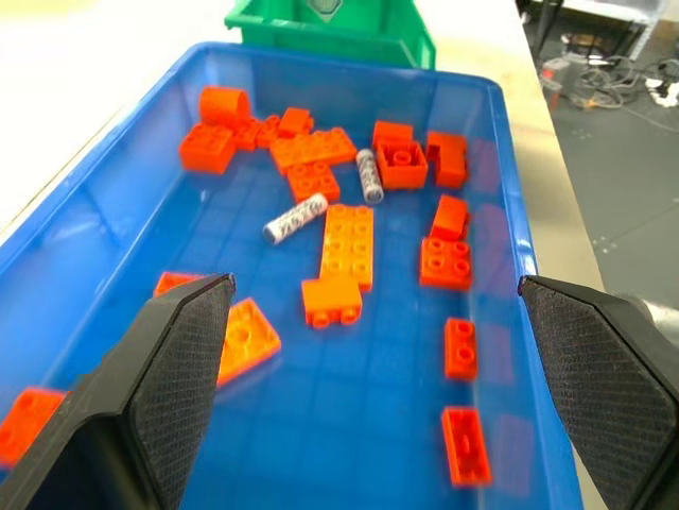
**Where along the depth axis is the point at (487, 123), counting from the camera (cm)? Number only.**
28.4

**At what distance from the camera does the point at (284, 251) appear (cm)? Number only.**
26.1

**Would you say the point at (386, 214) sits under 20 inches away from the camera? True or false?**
true

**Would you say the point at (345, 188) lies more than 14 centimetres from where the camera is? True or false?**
true

